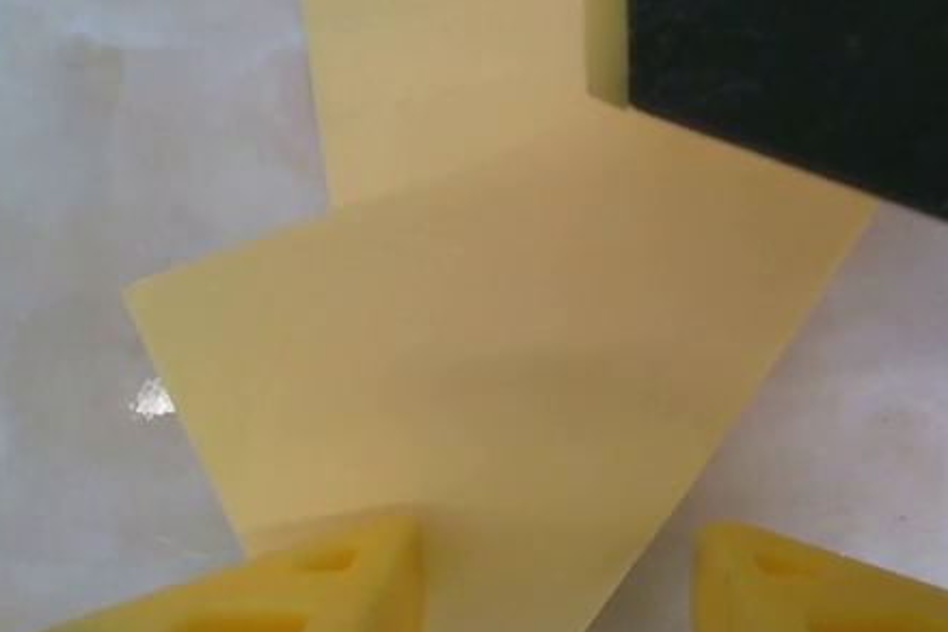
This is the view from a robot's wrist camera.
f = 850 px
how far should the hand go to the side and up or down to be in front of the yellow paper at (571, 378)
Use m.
right by 0.001 meters, up by 0.007 meters
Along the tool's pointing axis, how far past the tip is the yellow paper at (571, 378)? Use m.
0.024 meters
